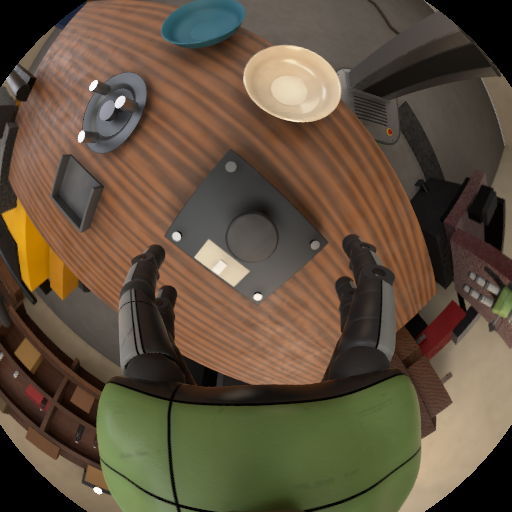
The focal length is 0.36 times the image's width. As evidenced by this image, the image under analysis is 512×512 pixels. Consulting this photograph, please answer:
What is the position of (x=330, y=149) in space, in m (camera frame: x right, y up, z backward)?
(0.131, 0.188, -0.270)

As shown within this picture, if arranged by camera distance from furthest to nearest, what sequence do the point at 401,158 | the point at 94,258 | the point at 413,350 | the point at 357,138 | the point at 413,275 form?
the point at 401,158, the point at 413,350, the point at 413,275, the point at 94,258, the point at 357,138

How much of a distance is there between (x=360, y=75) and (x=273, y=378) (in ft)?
4.544

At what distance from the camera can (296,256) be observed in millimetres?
309

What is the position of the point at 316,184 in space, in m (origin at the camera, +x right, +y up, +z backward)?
(0.107, 0.127, -0.299)

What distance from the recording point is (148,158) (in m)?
0.266

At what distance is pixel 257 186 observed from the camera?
0.258 m

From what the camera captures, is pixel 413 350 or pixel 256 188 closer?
pixel 256 188

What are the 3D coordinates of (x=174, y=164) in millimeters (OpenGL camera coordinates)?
(-144, 161, -276)

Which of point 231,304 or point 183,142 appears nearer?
point 183,142

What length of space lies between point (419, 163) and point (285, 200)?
5.288 feet

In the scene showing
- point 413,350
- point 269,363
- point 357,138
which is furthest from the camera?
point 413,350

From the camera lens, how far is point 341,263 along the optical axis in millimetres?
370

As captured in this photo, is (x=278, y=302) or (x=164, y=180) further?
(x=278, y=302)

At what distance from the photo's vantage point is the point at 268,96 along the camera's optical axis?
0.221 metres

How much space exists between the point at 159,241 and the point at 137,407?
36.5 centimetres

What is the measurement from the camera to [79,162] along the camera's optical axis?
24.3cm

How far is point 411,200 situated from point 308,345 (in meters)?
1.474

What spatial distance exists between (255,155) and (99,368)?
11.923 feet

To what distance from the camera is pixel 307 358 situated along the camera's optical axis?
1.715 ft

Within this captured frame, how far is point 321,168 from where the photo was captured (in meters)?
0.286

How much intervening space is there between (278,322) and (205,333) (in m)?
0.197

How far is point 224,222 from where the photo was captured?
11.07 inches
